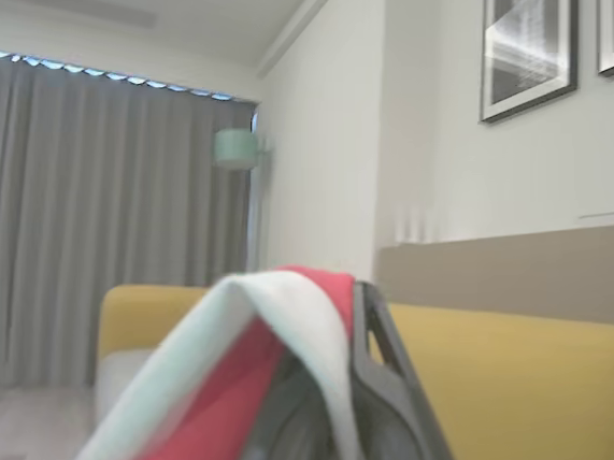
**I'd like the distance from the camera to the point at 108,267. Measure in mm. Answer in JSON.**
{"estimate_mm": 3411}

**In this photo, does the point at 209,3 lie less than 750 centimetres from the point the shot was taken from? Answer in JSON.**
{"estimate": true}

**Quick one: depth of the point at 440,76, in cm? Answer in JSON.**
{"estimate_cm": 220.4}

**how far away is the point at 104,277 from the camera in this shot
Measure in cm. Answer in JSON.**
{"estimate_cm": 340.0}

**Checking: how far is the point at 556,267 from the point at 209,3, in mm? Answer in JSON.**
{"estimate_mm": 2707}

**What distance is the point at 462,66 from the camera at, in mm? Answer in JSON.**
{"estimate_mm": 2077}

